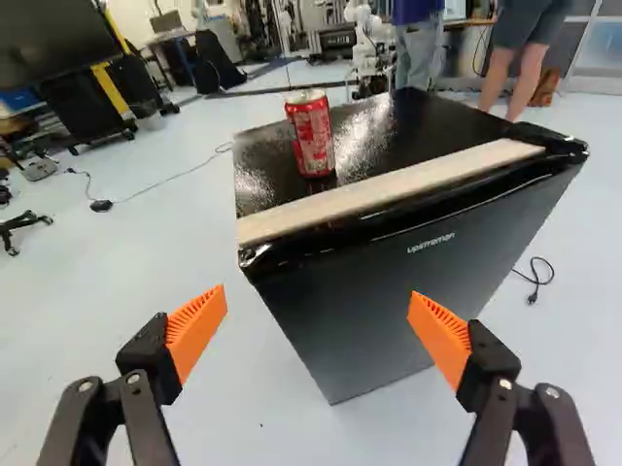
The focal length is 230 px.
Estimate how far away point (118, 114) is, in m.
3.277
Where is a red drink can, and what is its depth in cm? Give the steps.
Pixel: (311, 135)
Edge pixels: (294, 139), (331, 131)
Span in the image = sqrt((331 - 294)^2 + (139 - 131)^2) = 38 px
Real span: about 5.2 cm
Depth = focal length * real span / span in the image = 230 * 5.2 / 38 = 31.5 cm
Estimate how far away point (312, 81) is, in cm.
414.6
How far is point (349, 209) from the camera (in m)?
0.288
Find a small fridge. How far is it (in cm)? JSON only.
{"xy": [378, 301], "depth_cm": 37.9}
